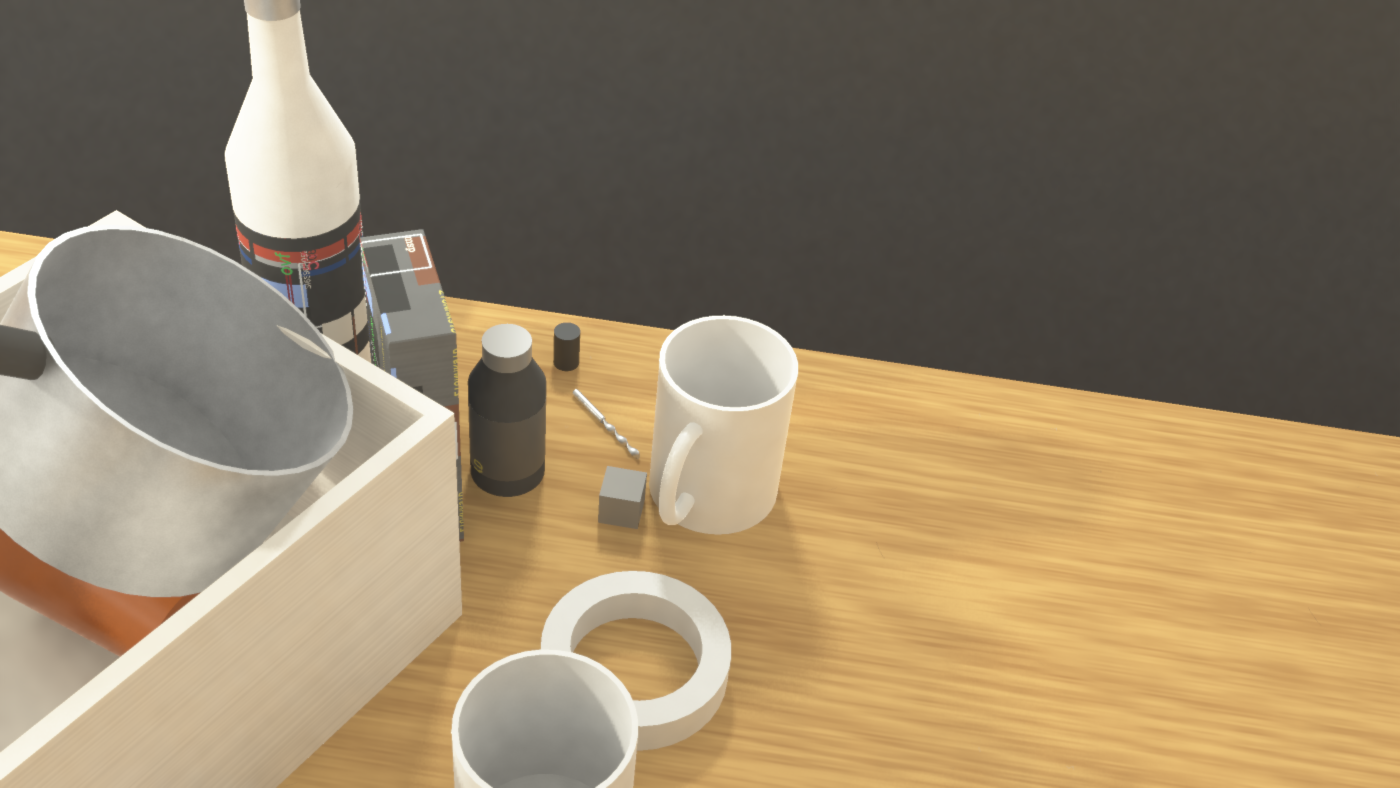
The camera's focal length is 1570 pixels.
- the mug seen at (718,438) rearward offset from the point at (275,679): 14 centimeters.
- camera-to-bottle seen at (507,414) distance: 95 centimeters.
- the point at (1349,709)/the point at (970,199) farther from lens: The point at (970,199).
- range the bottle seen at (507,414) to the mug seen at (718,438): 13 centimeters.
